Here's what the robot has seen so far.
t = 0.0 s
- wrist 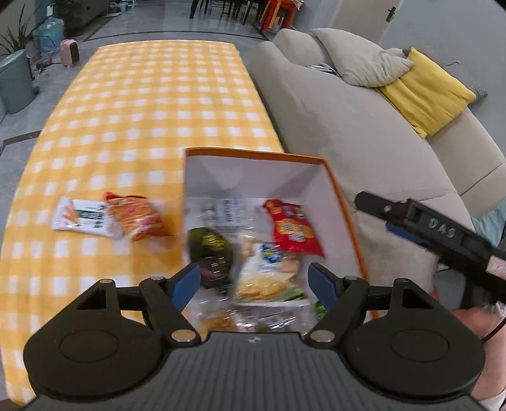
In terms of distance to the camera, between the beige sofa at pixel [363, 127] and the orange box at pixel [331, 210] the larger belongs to the beige sofa.
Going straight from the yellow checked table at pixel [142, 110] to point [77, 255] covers 35 centimeters.
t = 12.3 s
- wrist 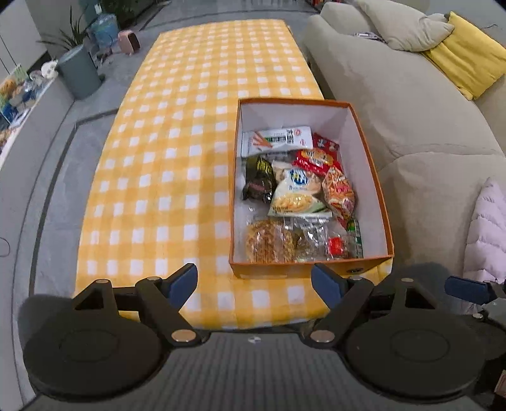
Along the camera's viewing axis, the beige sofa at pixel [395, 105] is 56 centimeters out.
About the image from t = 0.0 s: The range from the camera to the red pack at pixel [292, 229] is 35 centimeters.
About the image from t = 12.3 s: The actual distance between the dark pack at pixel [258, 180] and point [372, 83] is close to 56 centimeters.
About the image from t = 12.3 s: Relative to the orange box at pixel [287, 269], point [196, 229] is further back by 10 centimeters.
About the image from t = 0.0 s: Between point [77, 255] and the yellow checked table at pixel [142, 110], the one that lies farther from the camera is the yellow checked table at pixel [142, 110].
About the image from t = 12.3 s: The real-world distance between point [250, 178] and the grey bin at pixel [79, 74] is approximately 170 centimeters.
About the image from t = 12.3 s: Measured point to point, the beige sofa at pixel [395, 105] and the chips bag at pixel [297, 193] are 49 centimeters apart.
